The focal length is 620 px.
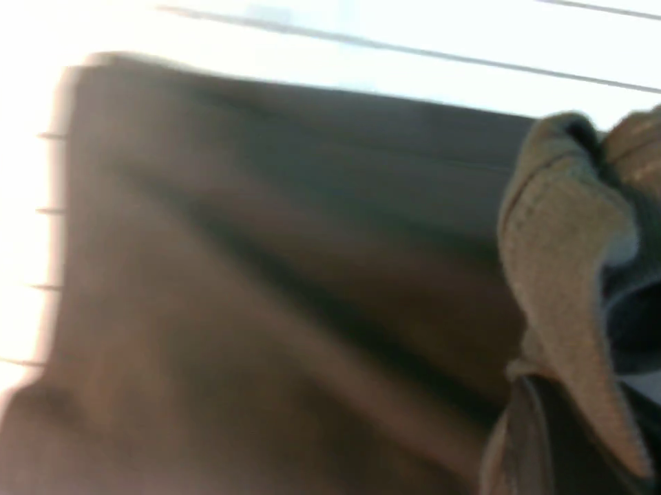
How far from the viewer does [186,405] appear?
307 millimetres

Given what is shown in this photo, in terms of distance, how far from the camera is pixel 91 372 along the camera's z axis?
313 millimetres

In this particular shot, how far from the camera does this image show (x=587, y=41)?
32.9cm

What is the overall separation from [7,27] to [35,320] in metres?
0.159

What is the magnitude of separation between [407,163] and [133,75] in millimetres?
152

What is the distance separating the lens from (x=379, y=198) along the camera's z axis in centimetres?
32.0

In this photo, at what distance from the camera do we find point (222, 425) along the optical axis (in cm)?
30.5

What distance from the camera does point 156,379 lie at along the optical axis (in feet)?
1.017

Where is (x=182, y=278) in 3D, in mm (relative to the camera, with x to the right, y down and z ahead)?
(-75, 16, 317)

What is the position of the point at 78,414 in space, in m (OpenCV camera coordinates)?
(-0.125, 0.083, 0.309)

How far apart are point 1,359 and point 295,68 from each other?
8.29 inches

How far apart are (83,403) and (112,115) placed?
0.485ft

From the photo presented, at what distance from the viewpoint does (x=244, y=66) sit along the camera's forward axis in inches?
13.10

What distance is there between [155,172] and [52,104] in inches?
2.61

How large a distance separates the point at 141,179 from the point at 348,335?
134mm

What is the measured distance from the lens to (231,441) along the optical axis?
303 millimetres

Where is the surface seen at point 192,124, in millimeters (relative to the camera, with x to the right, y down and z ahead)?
(-72, -64, 327)

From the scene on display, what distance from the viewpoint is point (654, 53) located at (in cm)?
32.7
